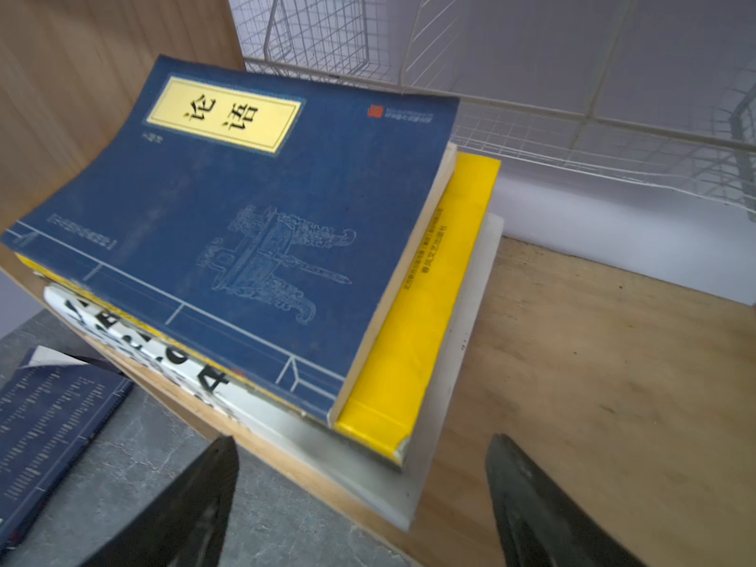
Question: If you trim the photo inward from its right edge, which gets cut off first, the yellow book at (379,414) or the navy book at (240,223)?
Answer: the yellow book

Question: Would the claim 'the yellow book at (379,414) sits to the left of the navy book at (240,223) from the camera's view' be a mistake?
Answer: yes

